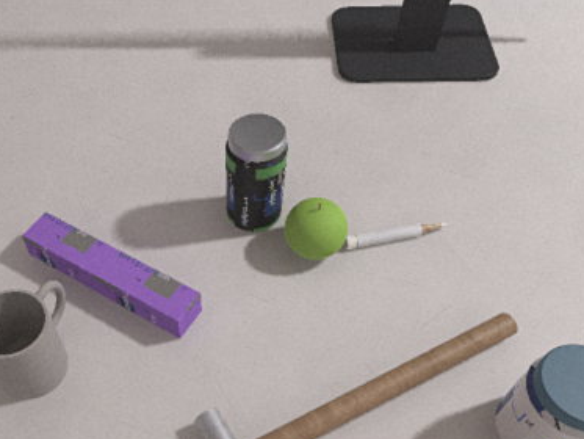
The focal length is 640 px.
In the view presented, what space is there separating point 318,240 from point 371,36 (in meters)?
0.424

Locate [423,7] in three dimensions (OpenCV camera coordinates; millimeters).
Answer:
(168, -277, 929)

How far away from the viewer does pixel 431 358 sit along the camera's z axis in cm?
64.4

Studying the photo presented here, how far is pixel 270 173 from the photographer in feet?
2.254

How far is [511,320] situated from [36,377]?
475 millimetres

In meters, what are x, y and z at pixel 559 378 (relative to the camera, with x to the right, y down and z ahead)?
(0.217, 0.133, 0.556)

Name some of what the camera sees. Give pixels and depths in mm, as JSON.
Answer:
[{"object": "jar", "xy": [565, 406], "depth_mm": 540}, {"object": "hammer", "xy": [332, 416], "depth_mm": 595}, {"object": "box", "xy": [115, 275], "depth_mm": 663}]

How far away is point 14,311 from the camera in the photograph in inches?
23.70

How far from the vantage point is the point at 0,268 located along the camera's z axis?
2.293 feet

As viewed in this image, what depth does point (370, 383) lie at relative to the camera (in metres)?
0.622

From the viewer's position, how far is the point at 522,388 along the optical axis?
57.9 centimetres

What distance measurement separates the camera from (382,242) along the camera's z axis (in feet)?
2.487

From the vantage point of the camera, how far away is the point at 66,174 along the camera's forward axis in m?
0.800
